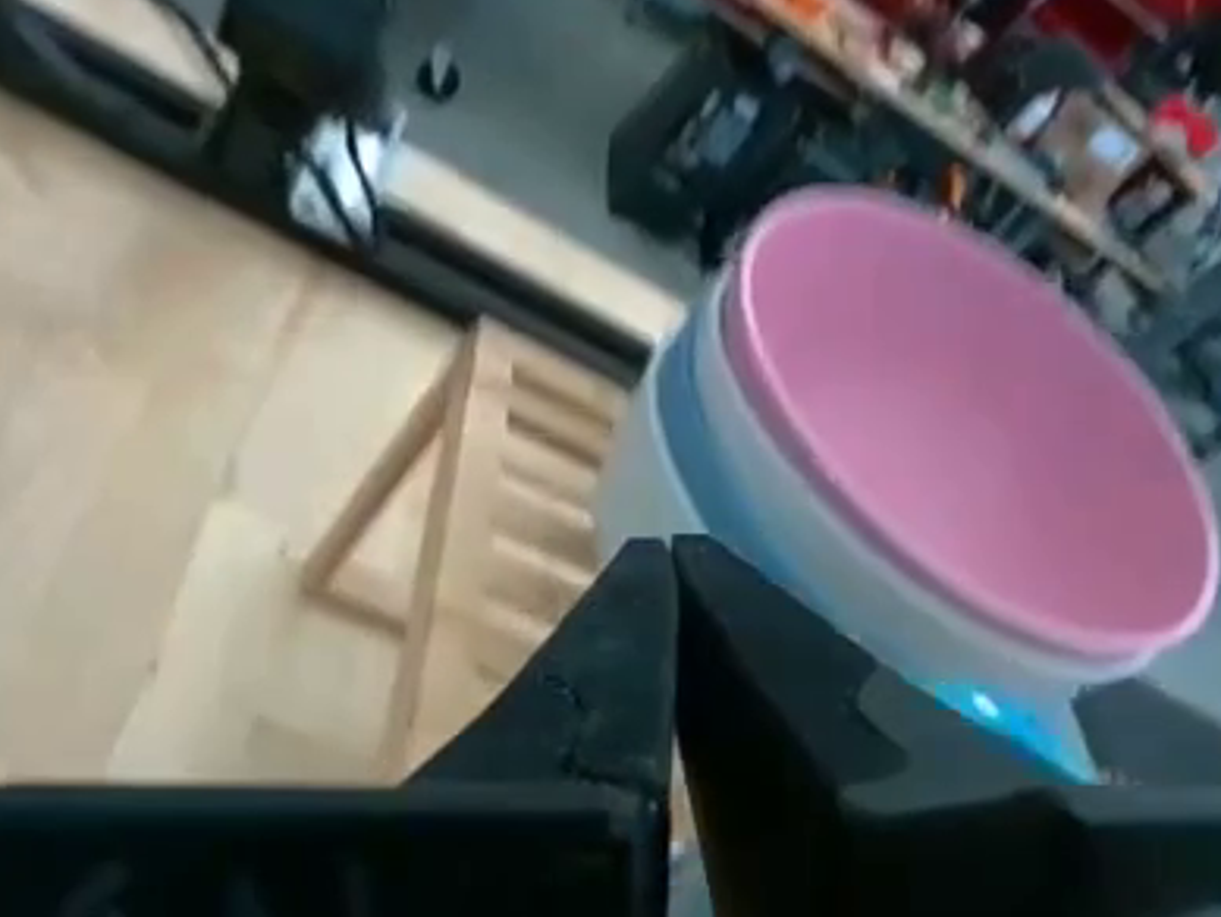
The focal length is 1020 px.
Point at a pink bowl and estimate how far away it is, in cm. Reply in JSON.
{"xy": [968, 463], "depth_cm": 32.1}
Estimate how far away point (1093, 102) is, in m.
3.189
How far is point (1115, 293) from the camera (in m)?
3.610
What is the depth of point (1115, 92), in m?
3.345
